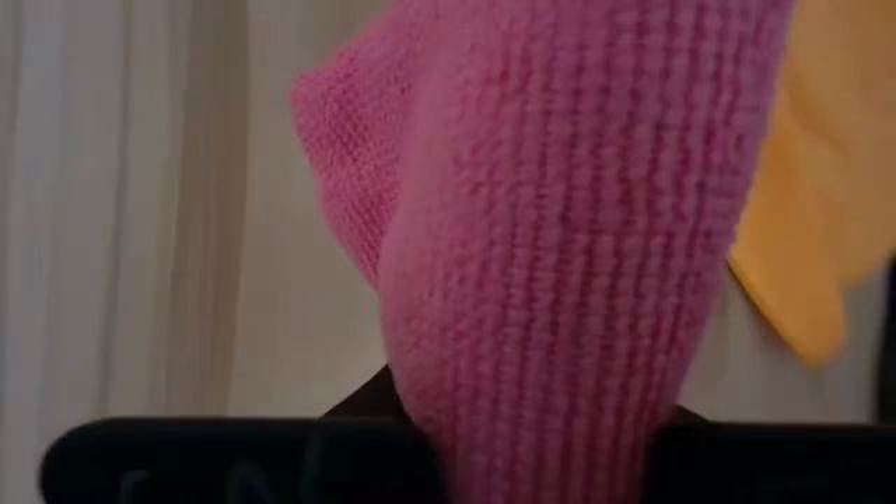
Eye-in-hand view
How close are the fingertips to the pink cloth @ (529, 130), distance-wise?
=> 0.065 m
